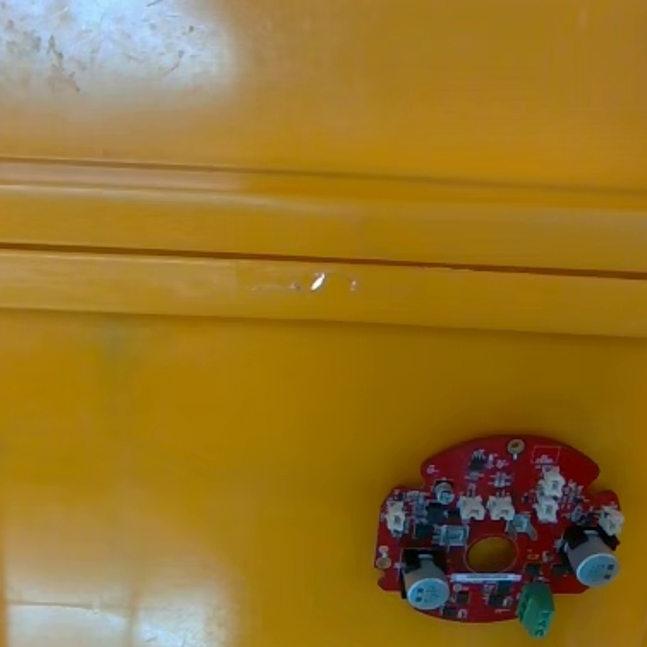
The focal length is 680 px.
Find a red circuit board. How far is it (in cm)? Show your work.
Location: (519, 474)
Edge pixels: (378, 528), (570, 528)
Size in pixels = 570 - 378 = 192 px
Real size: about 7.4 cm
Depth = focal length * real size / size in pixels = 680 * 7.4 / 192 = 26.2 cm
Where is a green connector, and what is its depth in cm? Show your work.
Location: (536, 606)
Edge pixels: (536, 582), (536, 635)
Size in pixels = 635 - 582 = 53 px
Real size: about 2.1 cm
Depth = focal length * real size / size in pixels = 680 * 2.1 / 53 = 26.9 cm
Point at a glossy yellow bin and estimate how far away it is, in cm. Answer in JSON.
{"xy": [167, 268], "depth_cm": 17.2}
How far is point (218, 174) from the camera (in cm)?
22.2
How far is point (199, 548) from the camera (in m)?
0.27
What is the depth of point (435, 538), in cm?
26.1
